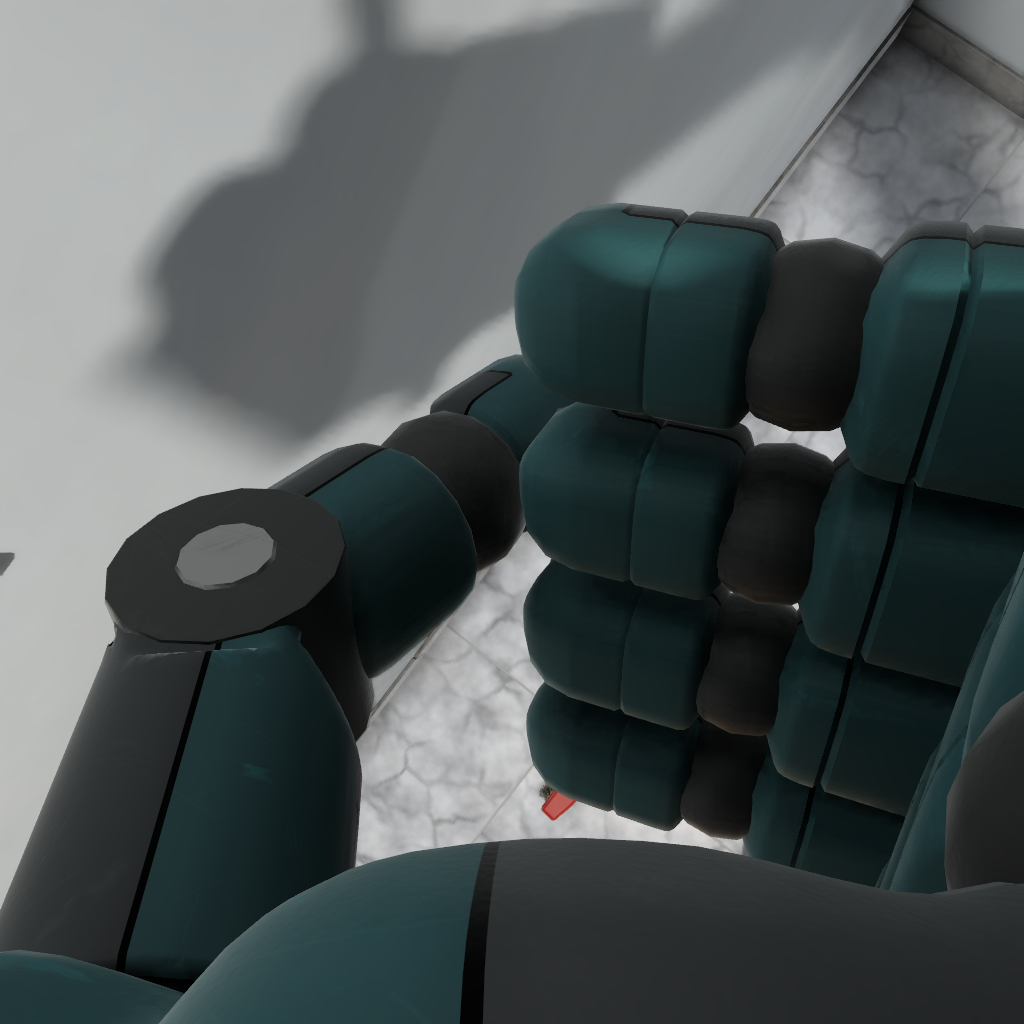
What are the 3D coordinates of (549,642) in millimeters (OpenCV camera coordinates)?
(6, 21, 141)

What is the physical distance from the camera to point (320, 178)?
240 mm

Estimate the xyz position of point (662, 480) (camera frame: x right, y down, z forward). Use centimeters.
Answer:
(2.0, -0.4, 11.6)

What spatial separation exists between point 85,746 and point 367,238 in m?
0.22

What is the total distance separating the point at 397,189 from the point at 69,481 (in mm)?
133

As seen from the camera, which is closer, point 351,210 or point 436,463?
point 436,463

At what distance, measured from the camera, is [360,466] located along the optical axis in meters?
0.14

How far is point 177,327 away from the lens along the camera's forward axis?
9.00 inches

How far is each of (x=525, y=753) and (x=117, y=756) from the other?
1366mm

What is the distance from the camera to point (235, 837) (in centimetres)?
8.6

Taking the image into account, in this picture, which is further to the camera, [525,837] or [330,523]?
[525,837]

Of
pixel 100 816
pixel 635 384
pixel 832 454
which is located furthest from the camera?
pixel 832 454

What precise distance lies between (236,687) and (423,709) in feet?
4.49

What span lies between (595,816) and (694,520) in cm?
137.0

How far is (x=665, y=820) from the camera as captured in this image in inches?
6.14

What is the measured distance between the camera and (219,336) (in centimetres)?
24.9

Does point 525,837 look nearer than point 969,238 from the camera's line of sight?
No

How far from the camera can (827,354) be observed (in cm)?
9.6

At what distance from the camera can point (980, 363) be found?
0.09 metres

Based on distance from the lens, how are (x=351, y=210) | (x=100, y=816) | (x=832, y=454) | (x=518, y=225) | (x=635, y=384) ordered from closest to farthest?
(x=100, y=816), (x=635, y=384), (x=351, y=210), (x=518, y=225), (x=832, y=454)

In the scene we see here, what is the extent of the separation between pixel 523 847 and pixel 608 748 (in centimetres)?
11.2

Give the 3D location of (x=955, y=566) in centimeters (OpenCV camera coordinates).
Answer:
(5.1, 0.6, 10.3)

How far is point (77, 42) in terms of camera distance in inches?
5.83
